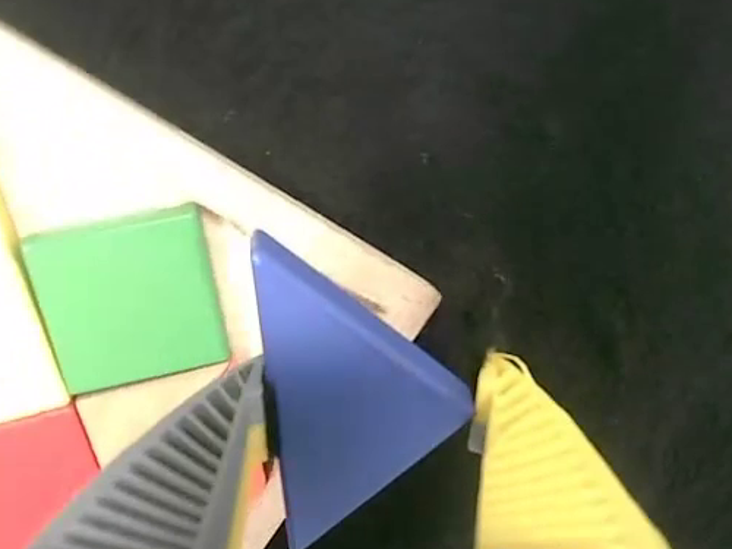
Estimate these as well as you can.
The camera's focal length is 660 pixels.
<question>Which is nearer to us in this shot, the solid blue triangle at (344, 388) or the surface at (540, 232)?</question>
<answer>The solid blue triangle at (344, 388).</answer>
